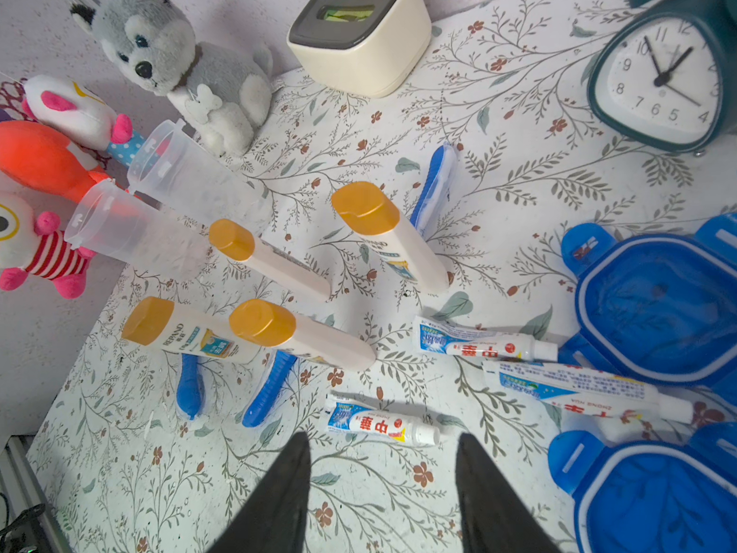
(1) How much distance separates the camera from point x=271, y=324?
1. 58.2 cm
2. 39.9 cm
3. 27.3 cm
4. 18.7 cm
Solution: 4.
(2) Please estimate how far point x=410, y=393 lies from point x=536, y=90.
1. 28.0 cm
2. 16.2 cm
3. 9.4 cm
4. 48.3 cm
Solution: 1.
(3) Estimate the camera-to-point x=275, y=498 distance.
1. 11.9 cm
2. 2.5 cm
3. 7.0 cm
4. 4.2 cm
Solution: 3.
